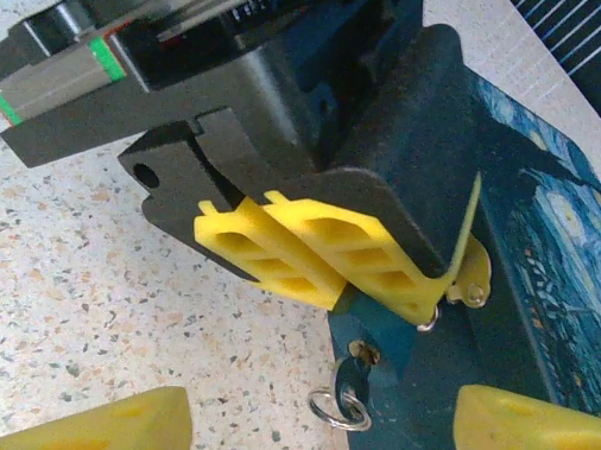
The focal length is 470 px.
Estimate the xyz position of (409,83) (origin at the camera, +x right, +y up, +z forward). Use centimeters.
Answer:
(2.0, 2.6, 8.6)

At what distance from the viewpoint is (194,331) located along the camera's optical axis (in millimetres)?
168

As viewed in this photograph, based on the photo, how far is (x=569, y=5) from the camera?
1.757 feet

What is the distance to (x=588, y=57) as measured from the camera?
0.528m

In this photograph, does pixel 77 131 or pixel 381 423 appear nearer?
pixel 77 131

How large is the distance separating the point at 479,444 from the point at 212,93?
0.241 feet

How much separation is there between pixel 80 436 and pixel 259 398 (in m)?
0.100

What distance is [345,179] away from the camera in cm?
7.1

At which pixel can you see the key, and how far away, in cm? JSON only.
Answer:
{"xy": [352, 378], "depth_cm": 10.4}

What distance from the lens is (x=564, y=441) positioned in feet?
0.227

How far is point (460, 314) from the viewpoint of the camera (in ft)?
0.411

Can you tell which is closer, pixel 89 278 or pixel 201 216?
pixel 201 216

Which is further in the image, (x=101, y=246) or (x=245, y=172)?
(x=101, y=246)

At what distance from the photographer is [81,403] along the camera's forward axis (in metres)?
0.140

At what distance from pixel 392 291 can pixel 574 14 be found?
1.912 ft

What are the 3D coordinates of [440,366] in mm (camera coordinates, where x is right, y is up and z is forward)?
(39, -40, 128)

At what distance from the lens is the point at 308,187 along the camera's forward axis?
74 millimetres

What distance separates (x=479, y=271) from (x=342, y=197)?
66 mm
